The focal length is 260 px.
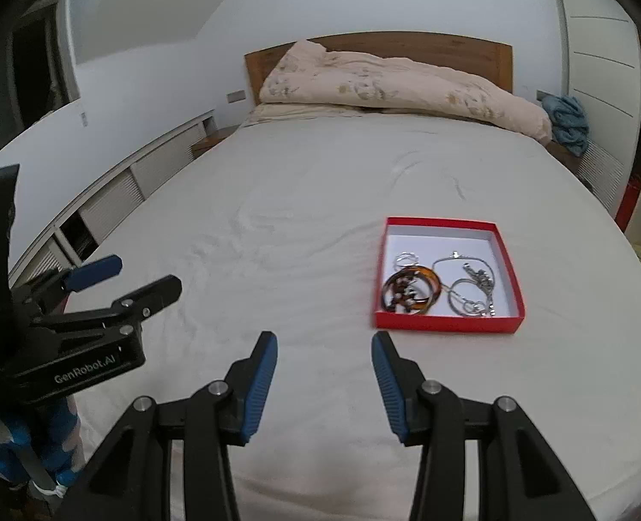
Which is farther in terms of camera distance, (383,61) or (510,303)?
(383,61)

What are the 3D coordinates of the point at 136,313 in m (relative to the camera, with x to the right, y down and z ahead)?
(-0.099, 0.028, 0.115)

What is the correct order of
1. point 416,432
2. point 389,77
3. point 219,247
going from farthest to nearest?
point 389,77 → point 219,247 → point 416,432

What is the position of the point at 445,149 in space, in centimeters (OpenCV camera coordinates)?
(42.5, -38.5, 77.4)

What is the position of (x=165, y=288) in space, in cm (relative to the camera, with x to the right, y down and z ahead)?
(-9.7, 1.7, 14.4)

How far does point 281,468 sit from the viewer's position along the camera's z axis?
0.708 ft

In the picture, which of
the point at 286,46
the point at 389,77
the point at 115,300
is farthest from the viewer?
the point at 286,46

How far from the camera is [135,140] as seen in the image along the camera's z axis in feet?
4.02

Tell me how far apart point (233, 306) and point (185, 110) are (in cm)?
191.7

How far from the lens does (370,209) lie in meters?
0.54

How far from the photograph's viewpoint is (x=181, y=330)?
0.38 m

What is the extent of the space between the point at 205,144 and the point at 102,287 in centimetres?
158.5

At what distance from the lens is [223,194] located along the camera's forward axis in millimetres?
730

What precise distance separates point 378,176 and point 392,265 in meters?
0.34

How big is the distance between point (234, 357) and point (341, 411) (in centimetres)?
16.2

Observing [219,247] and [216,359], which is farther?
[219,247]

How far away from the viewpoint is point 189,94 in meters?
1.56

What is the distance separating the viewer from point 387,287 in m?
0.37

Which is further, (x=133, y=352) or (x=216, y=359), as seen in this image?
(x=216, y=359)

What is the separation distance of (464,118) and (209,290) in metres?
1.37

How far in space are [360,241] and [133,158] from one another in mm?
1587

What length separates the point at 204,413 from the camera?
0.06m

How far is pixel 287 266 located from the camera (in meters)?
0.45
